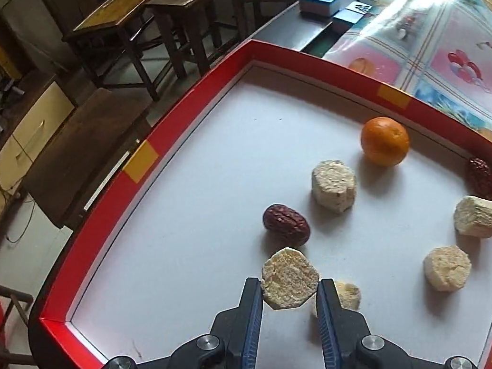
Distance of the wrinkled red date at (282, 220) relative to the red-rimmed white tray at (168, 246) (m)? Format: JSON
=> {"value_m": 0.07}
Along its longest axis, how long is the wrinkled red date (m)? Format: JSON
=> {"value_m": 0.03}
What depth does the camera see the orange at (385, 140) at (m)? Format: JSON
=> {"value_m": 0.17}
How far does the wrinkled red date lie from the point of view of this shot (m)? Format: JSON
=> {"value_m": 0.16}
